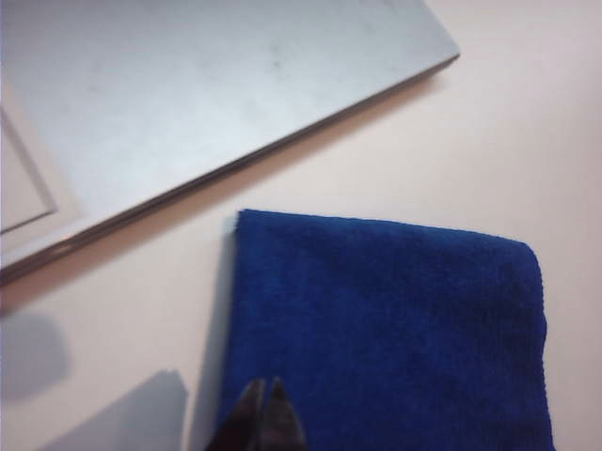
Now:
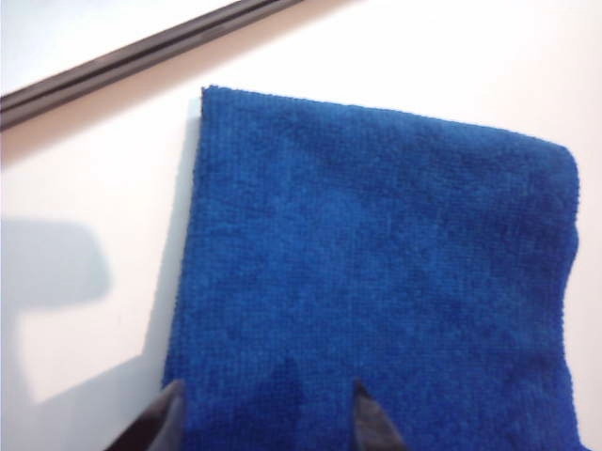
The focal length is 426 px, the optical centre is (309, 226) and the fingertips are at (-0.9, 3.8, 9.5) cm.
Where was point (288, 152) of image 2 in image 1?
[303, 260]
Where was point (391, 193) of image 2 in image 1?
[388, 288]
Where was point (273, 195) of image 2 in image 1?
[293, 296]
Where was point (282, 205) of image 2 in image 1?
[301, 303]
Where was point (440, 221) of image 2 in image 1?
[431, 309]
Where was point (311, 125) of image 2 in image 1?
[322, 237]
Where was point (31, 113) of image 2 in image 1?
[100, 235]
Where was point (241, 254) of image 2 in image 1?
[271, 347]
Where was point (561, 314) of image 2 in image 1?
[543, 385]
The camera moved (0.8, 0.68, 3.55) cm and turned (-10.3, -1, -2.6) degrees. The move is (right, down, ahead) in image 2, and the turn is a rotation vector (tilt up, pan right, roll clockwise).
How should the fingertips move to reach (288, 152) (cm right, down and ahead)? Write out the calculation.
In image 1: (303, 260)
Lens distortion: small
Without the rotation = (303, 260) rotated by (10.3, 1, 2.6) degrees = (311, 183)
Parallax in y = 183 - 152 = 31 px
Pixels from centre = 183 - 226 = -43 px
Depth = (focal length * move down - pixels from centre * move ahead) / parallax = (426 * 0.68 - (-43) * 3.55) / 31 = (289.68 - (-152.65)) / 31 = 442.33 / 31 = 14.3 cm
Right of the camera = (x - centre x) * depth / focal length = (288 - 309) * 14.3 / 426 = -0.7 cm
Down from the camera = (y - centre y) * depth / focal length = (152 - 226) * 14.3 / 426 = -2.5 cm
From the fingertips = (right, down, depth) - fingertips = (-0.7, -2.5, 14.3) - (-0.9, 3.8, 9.5) = (0.2, -6.3, 4.8) cm
Would the fingertips close on that exact spot? no
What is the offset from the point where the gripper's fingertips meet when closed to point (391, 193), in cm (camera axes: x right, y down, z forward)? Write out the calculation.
In image 1: (388, 288)
Lens distortion: small
Without the rotation = (388, 288) rotated by (10.3, 1, 2.6) degrees = (394, 215)
Parallax in y = 215 - 193 = 22 px
Pixels from centre = 215 - 226 = -11 px
Depth = (focal length * move down - pixels from centre * move ahead) / parallax = (426 * 0.68 - (-11) * 3.55) / 22 = (289.68 - (-39.05)) / 22 = 328.73 / 22 = 14.9 cm
Right of the camera = (x - centre x) * depth / focal length = (391 - 309) * 14.9 / 426 = 2.9 cm
Down from the camera = (y - centre y) * depth / focal length = (193 - 226) * 14.9 / 426 = -1.2 cm
From the fingertips = (right, down, depth) - fingertips = (2.9, -1.2, 14.9) - (-0.9, 3.8, 9.5) = (3.8, -5.0, 5.4) cm
Would the fingertips close on that exact spot? no
